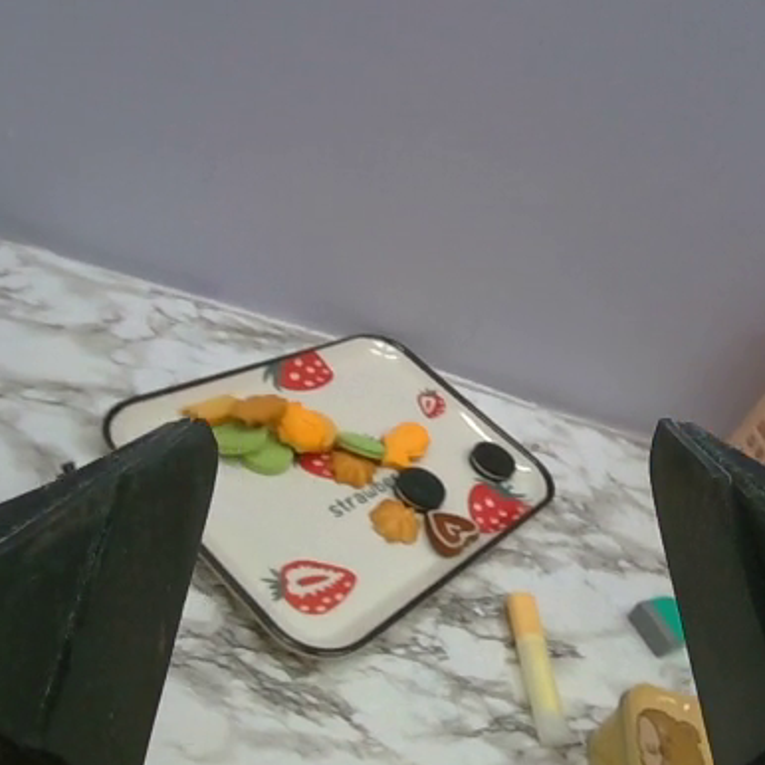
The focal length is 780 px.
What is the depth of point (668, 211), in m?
0.79
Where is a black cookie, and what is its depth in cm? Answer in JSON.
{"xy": [417, 488], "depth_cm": 67.1}
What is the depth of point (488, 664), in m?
0.57
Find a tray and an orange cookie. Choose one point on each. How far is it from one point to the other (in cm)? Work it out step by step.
Tray: at (294, 544), depth ≈ 57.4 cm
Orange cookie: at (254, 411), depth ≈ 63.2 cm
Gap in the image plane ≈ 10.3 cm
Depth gap = 63.2 − 57.4 = 5.8 cm
Distance = √(gap in the image plane² + depth gap²) = √(10.3² + 5.8²) = 11.8 cm
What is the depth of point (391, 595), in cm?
57.3
